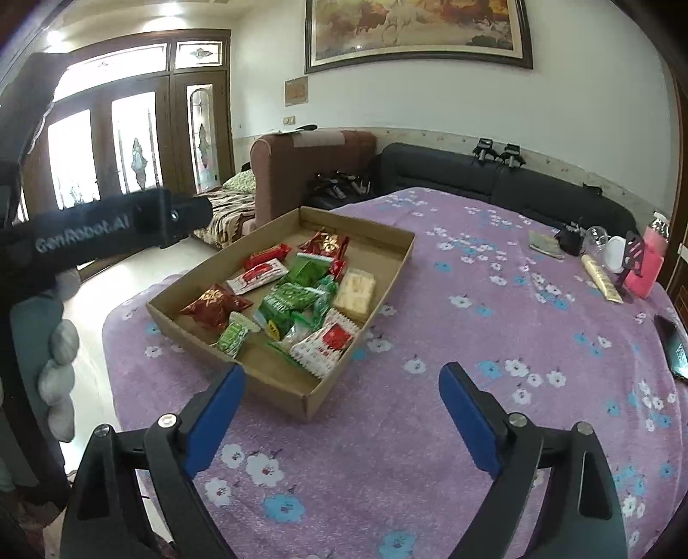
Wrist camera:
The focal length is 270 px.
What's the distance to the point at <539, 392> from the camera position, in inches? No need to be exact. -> Maybe 7 inches.
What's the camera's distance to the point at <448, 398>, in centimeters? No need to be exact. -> It's 10 centimeters away.
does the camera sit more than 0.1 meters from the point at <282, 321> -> yes
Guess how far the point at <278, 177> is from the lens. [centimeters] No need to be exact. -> I'd estimate 130 centimeters.
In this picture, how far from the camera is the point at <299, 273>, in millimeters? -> It's about 278 millimeters away.
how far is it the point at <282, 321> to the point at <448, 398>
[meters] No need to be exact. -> Roughly 0.16 meters.
